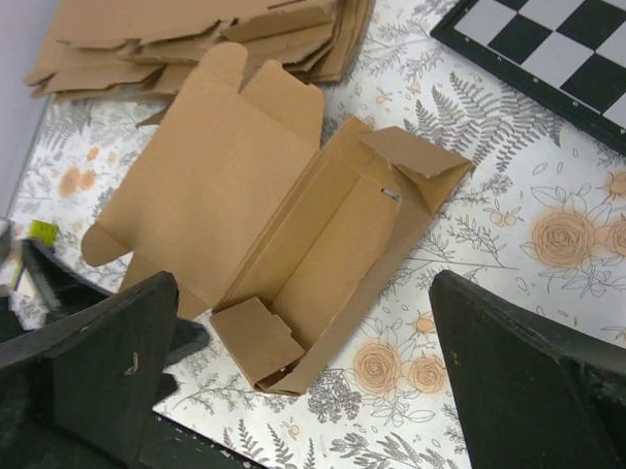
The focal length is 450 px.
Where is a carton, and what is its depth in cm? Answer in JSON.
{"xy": [281, 223], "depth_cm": 38.8}
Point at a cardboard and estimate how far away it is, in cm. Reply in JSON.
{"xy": [148, 8], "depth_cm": 58.7}
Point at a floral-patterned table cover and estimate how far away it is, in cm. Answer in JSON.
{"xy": [564, 228], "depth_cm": 32.5}
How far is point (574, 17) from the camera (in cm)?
33.9
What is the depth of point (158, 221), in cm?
37.3
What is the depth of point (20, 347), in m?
0.085
